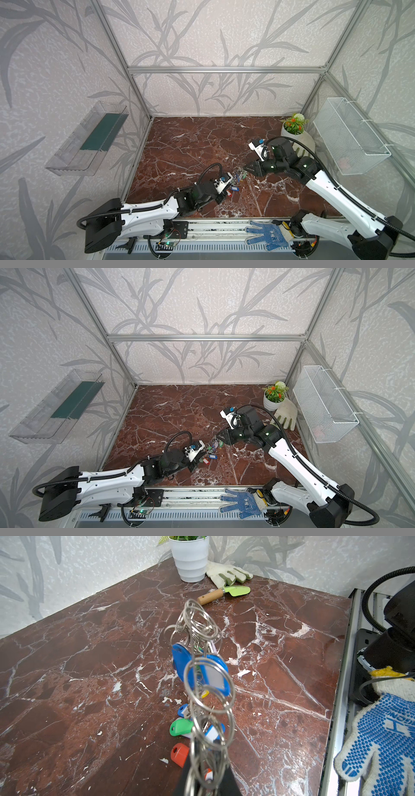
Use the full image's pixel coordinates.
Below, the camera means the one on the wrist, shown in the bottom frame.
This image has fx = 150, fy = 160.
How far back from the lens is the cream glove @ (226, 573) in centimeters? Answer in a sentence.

The distance between the camera and the cream glove @ (226, 573) comes out to 51.9 centimetres.

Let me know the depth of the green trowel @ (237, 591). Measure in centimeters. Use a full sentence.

The distance from the camera to the green trowel @ (237, 591) is 44.8 centimetres.

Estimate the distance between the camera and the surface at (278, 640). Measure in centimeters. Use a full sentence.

The surface at (278, 640) appears at a camera distance of 33.6 centimetres.

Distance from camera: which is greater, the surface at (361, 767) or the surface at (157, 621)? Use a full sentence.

Given the surface at (361, 767) and the surface at (157, 621), the farther one from the lens is the surface at (157, 621).

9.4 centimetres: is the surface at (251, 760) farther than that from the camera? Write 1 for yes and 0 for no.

1

